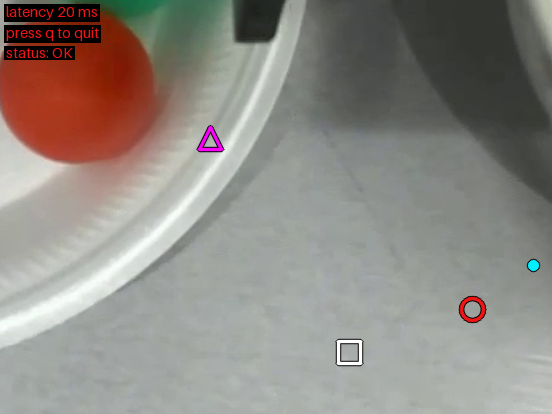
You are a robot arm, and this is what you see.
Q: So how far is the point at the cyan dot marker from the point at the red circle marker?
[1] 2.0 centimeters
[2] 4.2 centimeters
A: 1
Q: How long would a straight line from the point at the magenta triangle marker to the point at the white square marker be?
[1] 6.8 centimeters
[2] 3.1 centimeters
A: 1
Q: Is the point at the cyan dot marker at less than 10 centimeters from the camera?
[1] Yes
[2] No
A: 2
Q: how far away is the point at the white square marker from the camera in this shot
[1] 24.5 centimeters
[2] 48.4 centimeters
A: 1
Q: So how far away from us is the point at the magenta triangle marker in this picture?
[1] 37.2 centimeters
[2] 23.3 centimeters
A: 2
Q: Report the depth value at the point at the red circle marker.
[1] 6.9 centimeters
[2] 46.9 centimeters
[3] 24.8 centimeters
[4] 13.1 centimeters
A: 3
